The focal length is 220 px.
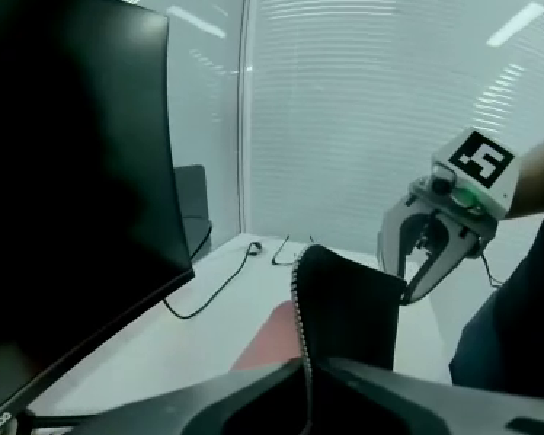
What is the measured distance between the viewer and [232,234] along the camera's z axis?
77.4 centimetres

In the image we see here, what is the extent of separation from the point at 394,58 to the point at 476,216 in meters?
0.580

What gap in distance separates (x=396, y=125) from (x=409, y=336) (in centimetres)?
55.0

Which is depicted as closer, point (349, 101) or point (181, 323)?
point (181, 323)

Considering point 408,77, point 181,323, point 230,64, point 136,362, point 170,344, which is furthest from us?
point 230,64

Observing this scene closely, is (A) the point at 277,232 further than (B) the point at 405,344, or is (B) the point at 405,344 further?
(A) the point at 277,232

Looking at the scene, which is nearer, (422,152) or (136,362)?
(136,362)

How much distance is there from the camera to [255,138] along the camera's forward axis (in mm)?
741

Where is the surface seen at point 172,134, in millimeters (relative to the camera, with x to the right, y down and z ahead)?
(-232, -196, 496)

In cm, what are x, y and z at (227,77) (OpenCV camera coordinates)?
(-14.1, -42.8, 63.6)

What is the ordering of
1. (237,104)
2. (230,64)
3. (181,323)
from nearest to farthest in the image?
(181,323), (230,64), (237,104)

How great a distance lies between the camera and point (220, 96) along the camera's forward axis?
62.3cm

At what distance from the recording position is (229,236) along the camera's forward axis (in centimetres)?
76.0

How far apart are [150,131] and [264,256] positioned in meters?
0.454

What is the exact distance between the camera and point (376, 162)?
603 mm

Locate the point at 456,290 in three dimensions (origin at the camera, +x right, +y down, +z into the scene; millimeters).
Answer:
(624, 231, 567)

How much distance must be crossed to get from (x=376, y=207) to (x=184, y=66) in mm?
644

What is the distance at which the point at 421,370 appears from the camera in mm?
243

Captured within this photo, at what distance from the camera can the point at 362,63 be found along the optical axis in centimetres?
54.7

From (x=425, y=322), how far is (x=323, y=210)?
17.72 inches

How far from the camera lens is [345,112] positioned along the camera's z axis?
605mm

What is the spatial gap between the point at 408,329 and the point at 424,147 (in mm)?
499

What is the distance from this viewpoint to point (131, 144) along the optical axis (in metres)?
0.226
